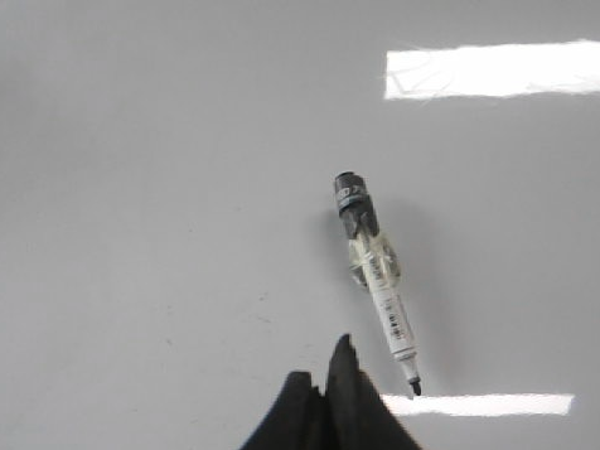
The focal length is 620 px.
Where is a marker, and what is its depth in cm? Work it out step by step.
Position in the image: (372, 257)
Endpoints: (336, 178), (416, 364)
Span in the image = √((416 - 336)² + (364 - 178)²) = 202 px
Actual span ≈ 12.1 cm
Depth = focal length · actual span / span in the image = 620 · 12.1 / 202 = 37.1 cm
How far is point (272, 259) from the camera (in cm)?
38.9
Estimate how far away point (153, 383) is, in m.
0.372
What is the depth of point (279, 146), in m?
0.408
